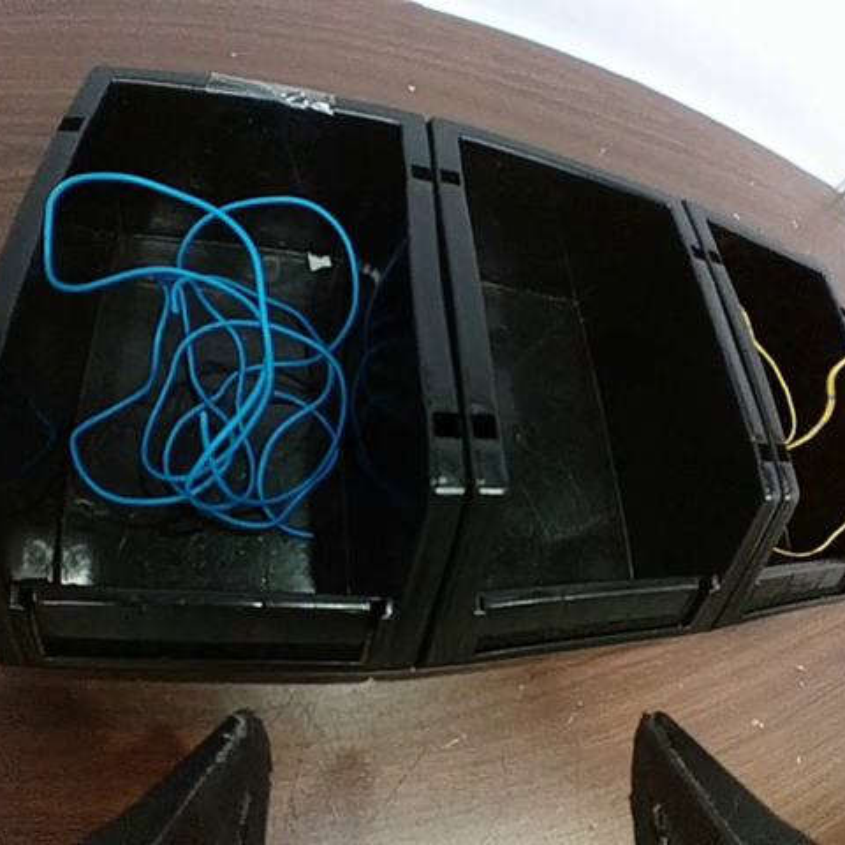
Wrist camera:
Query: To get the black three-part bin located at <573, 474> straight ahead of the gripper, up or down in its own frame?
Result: Down
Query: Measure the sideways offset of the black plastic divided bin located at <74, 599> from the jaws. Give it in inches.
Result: Left by 3.6 in
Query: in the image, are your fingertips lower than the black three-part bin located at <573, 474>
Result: Yes
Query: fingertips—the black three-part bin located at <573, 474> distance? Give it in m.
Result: 0.170 m
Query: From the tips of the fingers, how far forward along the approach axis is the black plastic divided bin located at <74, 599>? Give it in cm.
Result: 3.2 cm
